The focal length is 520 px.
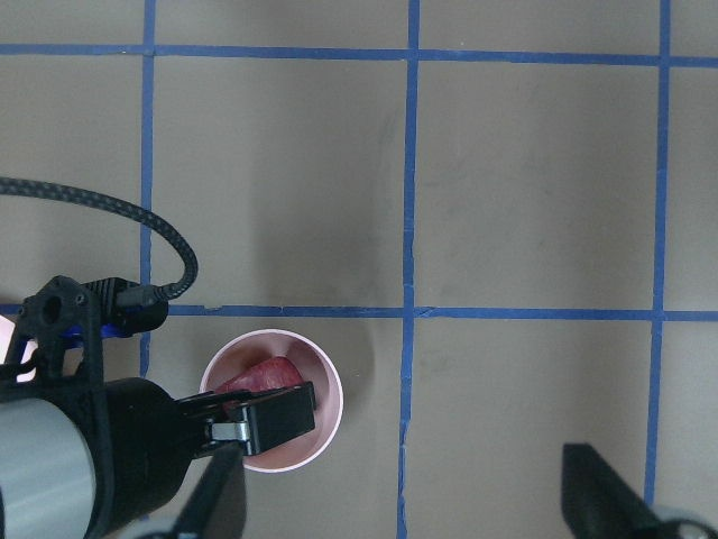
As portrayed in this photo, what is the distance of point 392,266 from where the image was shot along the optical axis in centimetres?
48.4

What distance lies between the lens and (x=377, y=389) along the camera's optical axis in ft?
1.60

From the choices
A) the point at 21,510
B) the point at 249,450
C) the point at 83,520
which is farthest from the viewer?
the point at 249,450

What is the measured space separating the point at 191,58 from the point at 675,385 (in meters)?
0.55

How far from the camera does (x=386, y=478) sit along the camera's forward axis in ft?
1.61

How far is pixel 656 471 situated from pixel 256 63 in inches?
21.14

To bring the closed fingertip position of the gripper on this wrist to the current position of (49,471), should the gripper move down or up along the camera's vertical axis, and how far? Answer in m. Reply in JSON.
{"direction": "down", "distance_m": 0.023}

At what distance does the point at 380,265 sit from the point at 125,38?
1.021 feet

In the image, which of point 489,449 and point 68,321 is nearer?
point 68,321

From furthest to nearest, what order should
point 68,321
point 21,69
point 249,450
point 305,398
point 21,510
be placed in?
point 21,69, point 305,398, point 249,450, point 68,321, point 21,510

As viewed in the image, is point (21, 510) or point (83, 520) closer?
point (21, 510)

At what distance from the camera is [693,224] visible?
48.7 cm

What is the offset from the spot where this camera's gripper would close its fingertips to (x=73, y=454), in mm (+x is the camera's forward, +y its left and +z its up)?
(58, 133, -19)

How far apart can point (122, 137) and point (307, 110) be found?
0.560 feet

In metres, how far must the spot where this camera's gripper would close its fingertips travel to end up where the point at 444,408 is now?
0.34

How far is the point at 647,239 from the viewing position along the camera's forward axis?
0.49m

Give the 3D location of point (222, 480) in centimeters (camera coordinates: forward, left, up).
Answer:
(12.7, 3.4, -5.1)

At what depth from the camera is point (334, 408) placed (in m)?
0.45

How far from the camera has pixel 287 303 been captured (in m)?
0.48

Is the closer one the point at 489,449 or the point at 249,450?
the point at 249,450

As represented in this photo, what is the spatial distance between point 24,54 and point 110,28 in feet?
0.27

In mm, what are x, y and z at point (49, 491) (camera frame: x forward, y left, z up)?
(206, 124, -88)

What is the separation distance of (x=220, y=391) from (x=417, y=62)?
0.34 metres

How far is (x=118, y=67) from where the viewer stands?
1.551ft

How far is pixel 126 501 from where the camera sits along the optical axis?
23.8 cm

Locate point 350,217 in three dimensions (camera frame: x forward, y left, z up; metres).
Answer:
(0.482, 0.009, 0.050)

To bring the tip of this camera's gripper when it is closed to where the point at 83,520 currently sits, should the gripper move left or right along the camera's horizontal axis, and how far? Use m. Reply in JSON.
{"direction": "left", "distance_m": 0.130}
